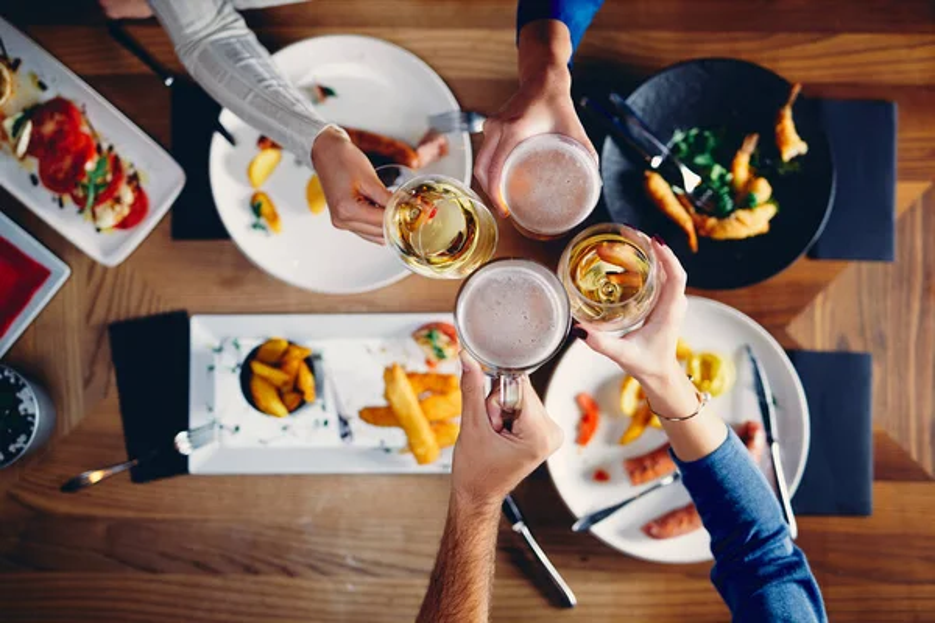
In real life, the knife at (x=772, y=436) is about 211 mm long.
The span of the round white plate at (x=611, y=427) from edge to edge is 285 mm.
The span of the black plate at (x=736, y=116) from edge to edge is 242 mm.
